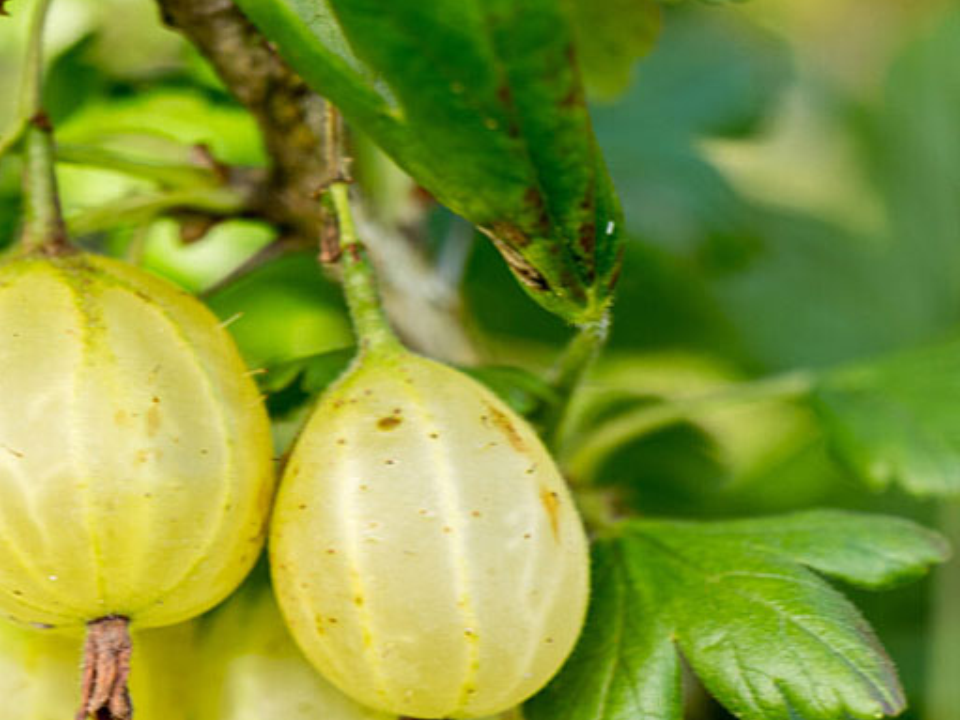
- How long would a straight line from the green leaf at (x=724, y=632) to the ripe gooseberry at (x=85, y=453) be? Use m.
- roughly 0.035 m
- Tell me how far into the scene the green leaf at (x=724, y=632) sits, measured from the camera. Use m.
- About 0.117 m from the camera.
- Estimate the camera's range to the ripe gooseberry at (x=85, y=453). Use m.
- The depth is 0.108 m.
- Looking at this photo, what's the depth of the spot at pixel (x=470, y=559)? Use m.
- It's 0.108 m away.
- Would you say the spot at pixel (x=506, y=677) lies more than 0.24 m from where the camera is?
- No.
